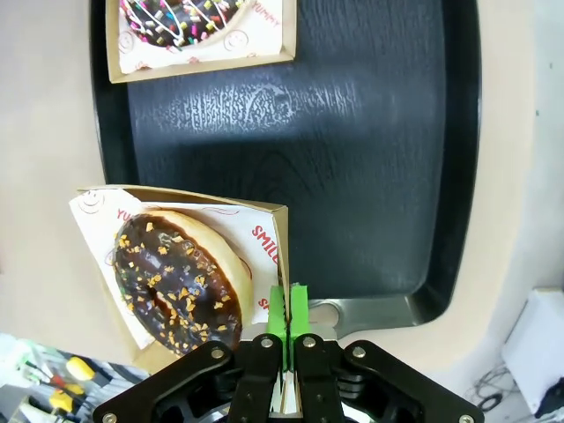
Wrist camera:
distance from pixel [351, 218] to the brown donut located at [176, 280] is roughly 15.9 cm
The estimated depth of the brown donut located at [176, 280] from the camera is 14.0 cm.
Between pixel [322, 32] and pixel [64, 247], the distance is 32.7 cm.
The vector from pixel [313, 166] to pixel [323, 18] has a length of 11.3 cm.
From the viewpoint of this photo, pixel [64, 247] is 29.3 cm away.
Between pixel [323, 18] and pixel [351, 218], the one that lies farther from the camera is pixel [351, 218].
Pixel [300, 167] appears at a camera distance of 24.2 cm.
Of the pair pixel [313, 166] and pixel [312, 313], the one farther out is pixel [312, 313].
